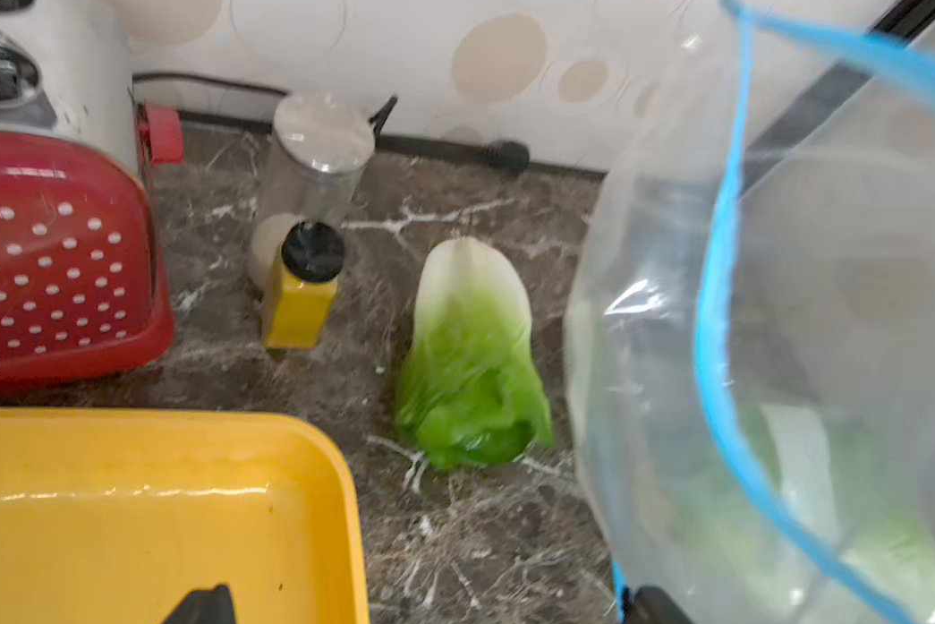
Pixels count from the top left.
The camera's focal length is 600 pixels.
- Would a robot be mistaken if it reported that the cabbage at (469, 388) appears right of the small yellow bottle at (314, 251) in the camera image?
= no
- Which way should I push the small yellow bottle at (314, 251) to get it closer to the cabbage at (469, 388): left or right, from the camera's view?
= right
- A curtain is lowered over the photo from its top edge. Which of the small yellow bottle at (314, 251) or the cabbage at (469, 388) gets covered first?
= the small yellow bottle
